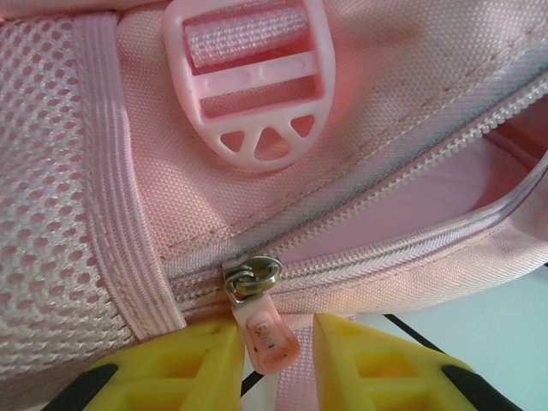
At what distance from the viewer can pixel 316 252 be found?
0.304ft

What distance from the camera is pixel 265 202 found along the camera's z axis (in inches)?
3.20

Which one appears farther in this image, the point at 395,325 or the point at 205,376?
the point at 395,325

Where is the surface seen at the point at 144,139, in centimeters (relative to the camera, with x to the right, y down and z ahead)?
(-2.9, -1.5, 7.6)

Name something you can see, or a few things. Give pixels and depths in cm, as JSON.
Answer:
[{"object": "pink buckle", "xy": [248, 81], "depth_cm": 6.8}]

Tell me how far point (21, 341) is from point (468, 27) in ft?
0.358

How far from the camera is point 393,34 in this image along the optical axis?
0.243 ft

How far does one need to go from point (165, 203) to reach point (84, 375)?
37 mm

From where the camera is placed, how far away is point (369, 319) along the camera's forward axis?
0.150m

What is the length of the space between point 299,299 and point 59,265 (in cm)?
5.9

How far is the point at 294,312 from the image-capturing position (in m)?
0.098

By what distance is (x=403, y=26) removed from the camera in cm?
7.3

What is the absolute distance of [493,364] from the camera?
0.451 feet

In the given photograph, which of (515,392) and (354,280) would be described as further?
(515,392)

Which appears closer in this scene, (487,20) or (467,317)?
(487,20)

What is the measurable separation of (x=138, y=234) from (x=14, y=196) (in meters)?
0.024

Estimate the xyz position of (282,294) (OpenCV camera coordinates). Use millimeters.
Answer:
(3, 23, 90)

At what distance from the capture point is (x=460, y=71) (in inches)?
2.75
